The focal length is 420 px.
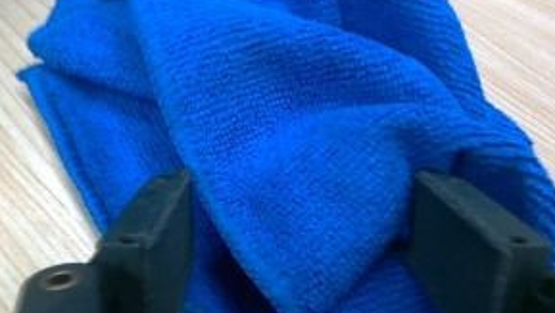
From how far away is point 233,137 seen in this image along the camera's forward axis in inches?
3.82

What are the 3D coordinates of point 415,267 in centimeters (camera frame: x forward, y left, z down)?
(9.3, -3.1, 2.5)

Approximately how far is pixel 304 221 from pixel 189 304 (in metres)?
0.031

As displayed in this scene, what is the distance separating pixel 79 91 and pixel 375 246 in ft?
0.321

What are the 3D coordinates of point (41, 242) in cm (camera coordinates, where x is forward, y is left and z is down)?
(11.2, 6.5, 2.4)

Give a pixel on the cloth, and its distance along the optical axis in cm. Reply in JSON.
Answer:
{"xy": [294, 106], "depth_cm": 10.2}

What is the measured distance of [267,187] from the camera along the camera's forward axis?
94 millimetres

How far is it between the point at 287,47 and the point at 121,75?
50 mm

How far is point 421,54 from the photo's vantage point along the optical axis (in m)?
0.111

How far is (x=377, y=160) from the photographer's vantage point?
0.094 meters

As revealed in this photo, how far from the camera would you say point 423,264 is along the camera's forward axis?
0.089 meters

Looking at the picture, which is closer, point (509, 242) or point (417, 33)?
point (509, 242)

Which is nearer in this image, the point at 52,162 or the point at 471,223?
the point at 471,223

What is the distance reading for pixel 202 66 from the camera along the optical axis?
95 millimetres

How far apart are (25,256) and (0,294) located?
0.036 feet

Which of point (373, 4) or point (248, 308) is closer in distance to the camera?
point (248, 308)

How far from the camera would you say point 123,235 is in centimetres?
6.7

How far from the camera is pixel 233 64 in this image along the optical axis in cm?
9.7
